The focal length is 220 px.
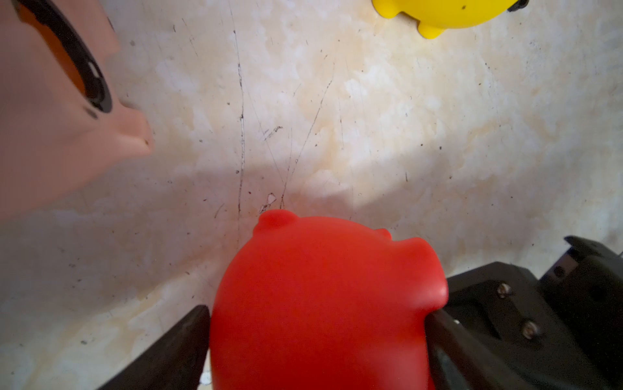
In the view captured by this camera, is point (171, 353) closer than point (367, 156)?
Yes

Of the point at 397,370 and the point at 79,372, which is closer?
the point at 397,370

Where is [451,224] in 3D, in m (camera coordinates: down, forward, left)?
(0.029, 0.213, -0.133)

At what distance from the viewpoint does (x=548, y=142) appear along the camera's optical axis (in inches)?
10.30

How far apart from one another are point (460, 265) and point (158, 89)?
28.5cm

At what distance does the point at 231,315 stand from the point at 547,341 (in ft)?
0.470

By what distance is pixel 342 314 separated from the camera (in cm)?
7.7

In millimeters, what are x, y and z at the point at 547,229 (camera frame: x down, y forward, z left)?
(41, 261, -279)

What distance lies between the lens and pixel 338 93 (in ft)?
0.572

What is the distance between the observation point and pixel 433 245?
0.676 ft

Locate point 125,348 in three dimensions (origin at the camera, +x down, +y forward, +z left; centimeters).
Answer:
(8.7, 13.1, 11.4)

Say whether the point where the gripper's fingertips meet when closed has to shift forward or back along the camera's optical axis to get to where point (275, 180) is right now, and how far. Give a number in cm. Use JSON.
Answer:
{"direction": "forward", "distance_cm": 6.4}

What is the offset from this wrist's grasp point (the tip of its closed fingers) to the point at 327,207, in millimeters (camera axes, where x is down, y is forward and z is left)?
(-39, 77, -10)

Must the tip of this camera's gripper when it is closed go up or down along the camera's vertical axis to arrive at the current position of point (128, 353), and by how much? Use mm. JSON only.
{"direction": "down", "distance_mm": 40}

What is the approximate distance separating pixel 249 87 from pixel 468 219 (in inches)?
9.09

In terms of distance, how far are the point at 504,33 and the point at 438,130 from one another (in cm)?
14.0

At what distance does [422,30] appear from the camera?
0.640 ft

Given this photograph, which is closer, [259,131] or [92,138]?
[92,138]

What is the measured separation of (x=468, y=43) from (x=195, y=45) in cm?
24.9

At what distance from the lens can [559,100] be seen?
0.880 ft

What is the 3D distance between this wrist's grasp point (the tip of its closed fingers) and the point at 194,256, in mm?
93

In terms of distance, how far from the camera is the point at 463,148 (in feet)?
0.715

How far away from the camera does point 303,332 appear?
2.97 inches

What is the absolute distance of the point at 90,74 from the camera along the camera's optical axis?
0.326 feet

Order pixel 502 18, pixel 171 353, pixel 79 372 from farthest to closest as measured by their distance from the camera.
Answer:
1. pixel 502 18
2. pixel 79 372
3. pixel 171 353

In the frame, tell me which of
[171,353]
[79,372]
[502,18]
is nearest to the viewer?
[171,353]

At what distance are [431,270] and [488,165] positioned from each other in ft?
0.674
